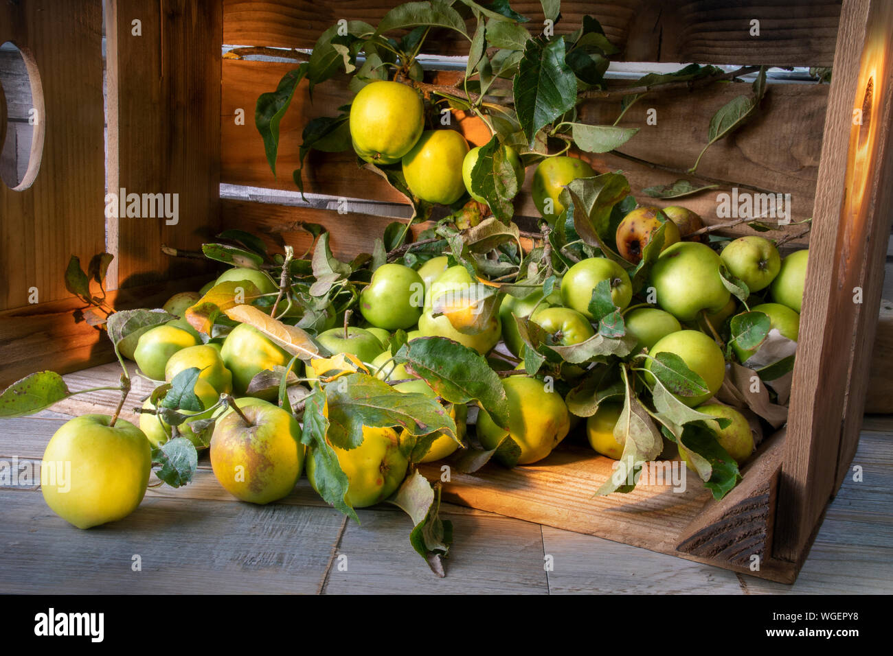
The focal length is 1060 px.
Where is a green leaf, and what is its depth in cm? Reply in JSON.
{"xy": [324, 454], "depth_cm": 69.3}
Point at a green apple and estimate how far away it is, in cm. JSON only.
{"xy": [95, 469], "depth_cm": 67.9}
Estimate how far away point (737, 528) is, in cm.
66.1
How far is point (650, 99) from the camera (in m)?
0.971
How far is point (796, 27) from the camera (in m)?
0.918
